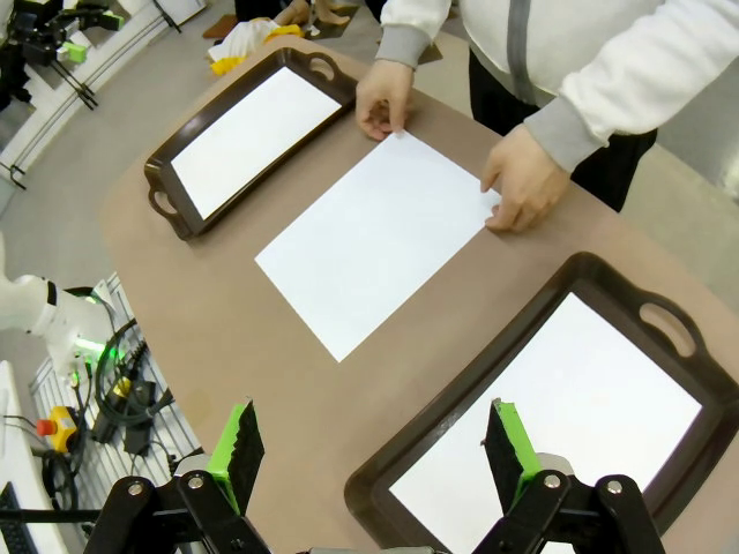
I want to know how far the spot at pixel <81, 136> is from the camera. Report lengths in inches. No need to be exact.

I'd estimate 105 inches.

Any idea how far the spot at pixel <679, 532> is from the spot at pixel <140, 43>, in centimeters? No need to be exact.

~444 centimeters

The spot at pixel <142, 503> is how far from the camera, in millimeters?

The spot at pixel <142, 503> sits about 81 millimeters away.

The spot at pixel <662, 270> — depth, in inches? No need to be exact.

The camera is 17 inches from the spot at pixel <662, 270>.

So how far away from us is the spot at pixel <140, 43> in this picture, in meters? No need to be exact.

I'd say 2.95 meters.

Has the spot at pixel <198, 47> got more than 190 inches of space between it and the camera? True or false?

False.

